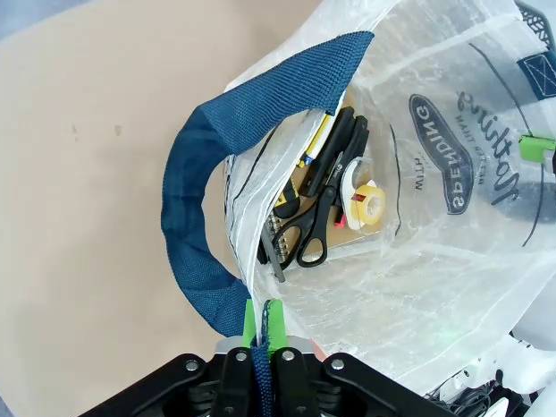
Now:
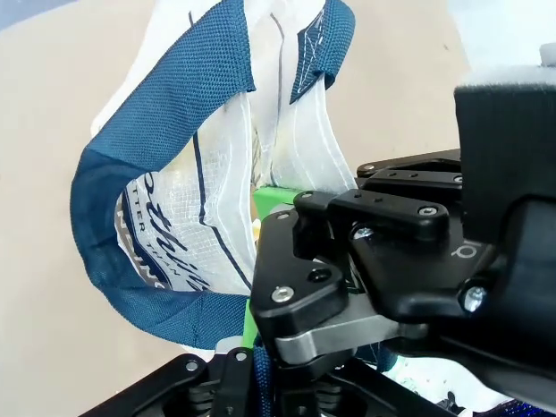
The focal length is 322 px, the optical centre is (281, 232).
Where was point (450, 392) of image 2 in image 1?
[498, 370]
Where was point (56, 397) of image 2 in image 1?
[153, 339]
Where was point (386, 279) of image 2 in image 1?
on the gripper
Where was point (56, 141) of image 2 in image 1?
[188, 93]
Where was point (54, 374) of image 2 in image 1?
[156, 315]
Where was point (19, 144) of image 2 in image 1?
[147, 91]
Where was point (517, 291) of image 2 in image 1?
on the gripper
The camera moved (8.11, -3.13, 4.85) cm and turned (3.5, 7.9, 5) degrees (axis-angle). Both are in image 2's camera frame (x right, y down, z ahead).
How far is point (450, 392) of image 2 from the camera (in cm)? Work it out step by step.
Same point in image 1: (498, 370)
Lens distortion: too large to triangulate
Depth by eye ≈ 56.8 cm
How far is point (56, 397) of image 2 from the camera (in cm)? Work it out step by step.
Same point in image 1: (153, 339)
Lens distortion: too large to triangulate
Depth by eye ≈ 30.2 cm
